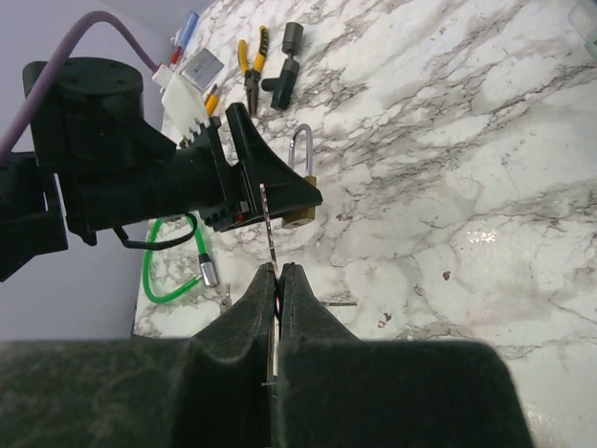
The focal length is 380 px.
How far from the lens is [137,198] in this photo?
0.951 ft

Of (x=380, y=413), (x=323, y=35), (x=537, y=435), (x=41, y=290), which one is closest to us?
(x=380, y=413)

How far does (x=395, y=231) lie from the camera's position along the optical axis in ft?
1.377

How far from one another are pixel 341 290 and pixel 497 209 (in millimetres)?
195

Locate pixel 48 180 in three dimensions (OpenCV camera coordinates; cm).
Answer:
(-17.2, -3.0, 25.6)

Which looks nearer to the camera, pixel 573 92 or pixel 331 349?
pixel 331 349

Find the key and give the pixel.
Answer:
[269, 233]

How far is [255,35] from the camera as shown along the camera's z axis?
2.205 ft

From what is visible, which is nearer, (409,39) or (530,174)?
(530,174)

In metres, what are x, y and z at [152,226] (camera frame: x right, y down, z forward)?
(-0.308, 0.005, 0.791)

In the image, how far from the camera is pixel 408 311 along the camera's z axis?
15.48 inches

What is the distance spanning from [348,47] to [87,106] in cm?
38.8

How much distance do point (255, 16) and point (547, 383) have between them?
2.288 feet

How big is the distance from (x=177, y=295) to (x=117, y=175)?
401 millimetres

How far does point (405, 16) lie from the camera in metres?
0.461

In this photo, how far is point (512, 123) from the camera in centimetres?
35.6

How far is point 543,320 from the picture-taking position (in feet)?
1.023

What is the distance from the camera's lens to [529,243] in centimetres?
32.9
